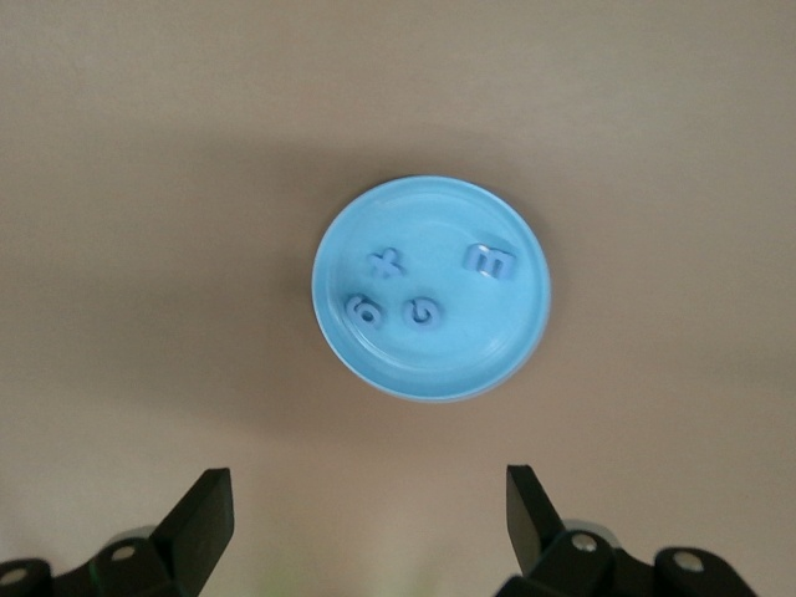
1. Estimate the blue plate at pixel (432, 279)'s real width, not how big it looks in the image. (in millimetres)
198 millimetres
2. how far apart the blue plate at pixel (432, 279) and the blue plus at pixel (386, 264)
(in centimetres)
4.2 centimetres
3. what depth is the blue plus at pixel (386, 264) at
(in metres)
0.416 metres
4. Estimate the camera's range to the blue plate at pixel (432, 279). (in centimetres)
42.0 centimetres
